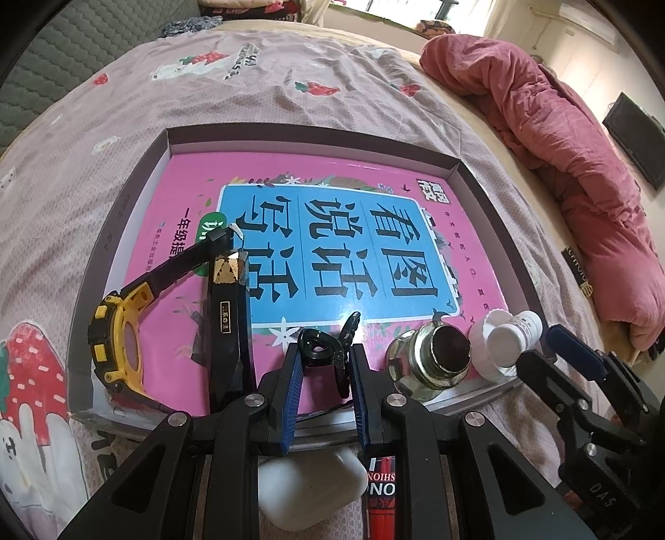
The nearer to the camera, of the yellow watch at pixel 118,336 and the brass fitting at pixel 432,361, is the yellow watch.
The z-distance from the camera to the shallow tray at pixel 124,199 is 5 inches.
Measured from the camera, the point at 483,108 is 23 inches away.
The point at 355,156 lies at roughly 9 inches from the camera.
